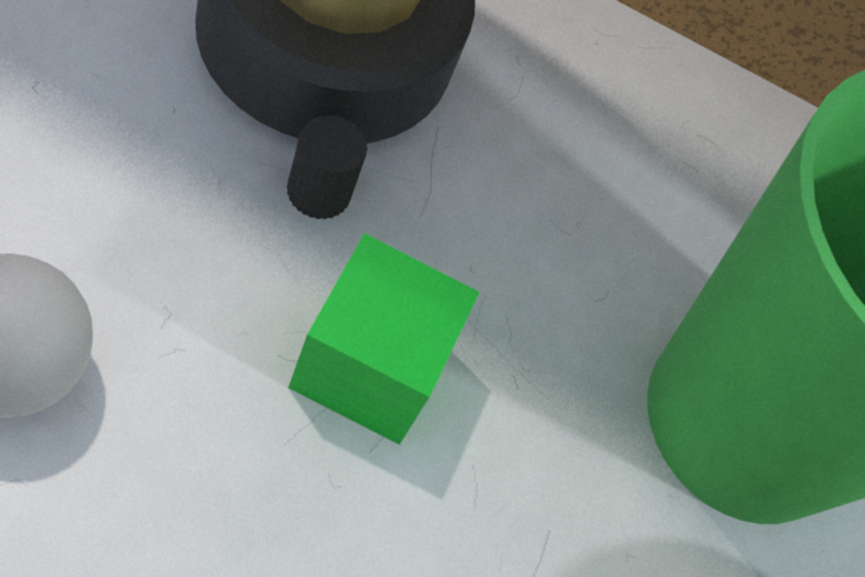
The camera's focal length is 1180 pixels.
Tell me whether the point at (686, 352) is closer to the camera than the point at (443, 92). Write 1 for yes and 0 for no. -> 1
Where along the depth axis is the block seen at (382, 339), counting from the camera in centimetres? Just the number. -> 29.5
The point at (408, 317) nearer to the lens than the point at (456, 270)? Write 1 for yes and 0 for no. -> 1
Measure the block seen at (382, 339) to the cap seen at (326, 167), straight line. (Unit: centimetres) Just the number. -> 5.8
From this vantage point, how far off is the cap seen at (326, 167) in centimetres? Just the number. -> 32.5
The point at (202, 225) is how far from the point at (408, 317) in centimetres? Just the number. -> 7.4
how far away is the point at (698, 325) from the camera in this shot
(Unit: centimetres) Just the number. -> 30.5
